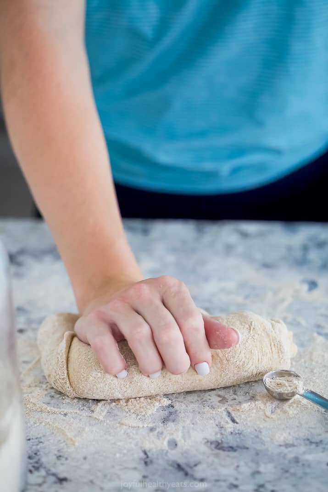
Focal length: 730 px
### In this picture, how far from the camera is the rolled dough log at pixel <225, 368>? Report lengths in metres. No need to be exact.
0.70 m

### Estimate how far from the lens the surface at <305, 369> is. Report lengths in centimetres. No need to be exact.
74 cm

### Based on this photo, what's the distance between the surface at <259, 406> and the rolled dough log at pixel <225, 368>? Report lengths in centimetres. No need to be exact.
5 cm

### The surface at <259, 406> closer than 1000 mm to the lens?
yes

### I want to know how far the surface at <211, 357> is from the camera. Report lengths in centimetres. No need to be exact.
71 cm

